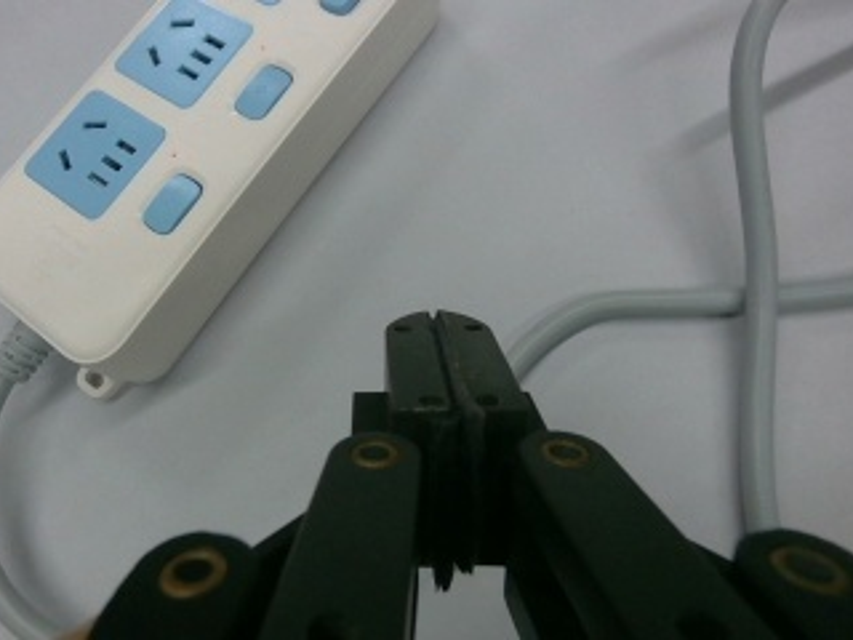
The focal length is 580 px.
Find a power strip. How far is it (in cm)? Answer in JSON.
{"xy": [195, 161], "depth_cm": 16.3}
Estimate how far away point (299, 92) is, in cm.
16.5
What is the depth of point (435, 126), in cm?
19.0
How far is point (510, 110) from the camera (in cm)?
18.8
